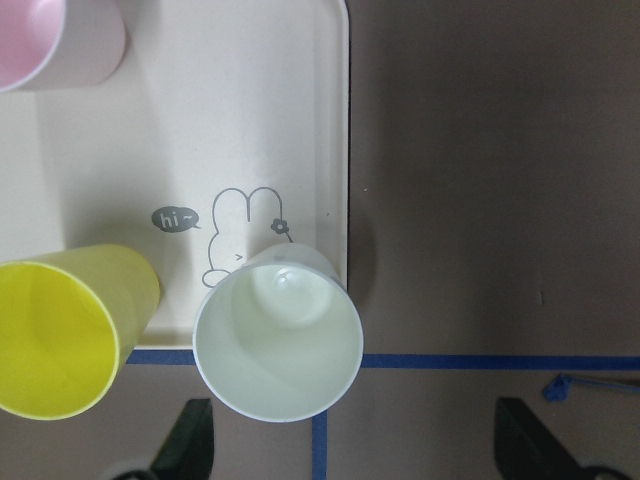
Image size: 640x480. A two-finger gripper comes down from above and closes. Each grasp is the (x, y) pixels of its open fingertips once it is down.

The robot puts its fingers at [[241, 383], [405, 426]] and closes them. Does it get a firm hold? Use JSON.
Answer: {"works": false, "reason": "finger_hits_object"}

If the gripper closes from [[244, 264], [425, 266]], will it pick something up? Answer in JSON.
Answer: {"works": false, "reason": "finger_hits_object"}

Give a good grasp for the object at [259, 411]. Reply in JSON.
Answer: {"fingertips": [[194, 303], [369, 339]]}

